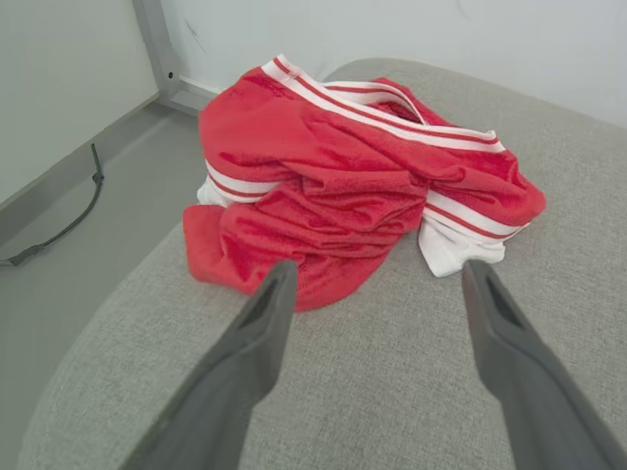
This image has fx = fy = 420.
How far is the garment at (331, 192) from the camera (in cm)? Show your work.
Physical span ≈ 19.0 cm
Edges: (206, 164), (516, 234)
Span in the image = √((516 - 206)² + (234 - 164)²) = 318 px
Distance from the camera = focal length × physical span / span in the image = 420 × 19.0 / 318 = 25.1 cm
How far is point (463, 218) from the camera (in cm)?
25.9
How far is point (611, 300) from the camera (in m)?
0.262
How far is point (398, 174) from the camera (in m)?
0.239
